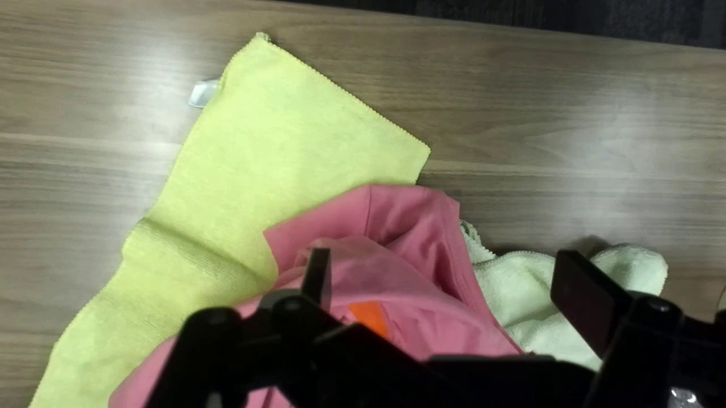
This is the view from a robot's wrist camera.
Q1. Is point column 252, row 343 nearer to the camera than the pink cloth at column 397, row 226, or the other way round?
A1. point column 252, row 343

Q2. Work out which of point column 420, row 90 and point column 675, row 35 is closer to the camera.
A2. point column 420, row 90

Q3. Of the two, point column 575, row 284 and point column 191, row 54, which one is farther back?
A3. point column 191, row 54

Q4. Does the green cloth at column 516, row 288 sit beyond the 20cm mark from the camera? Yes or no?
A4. Yes

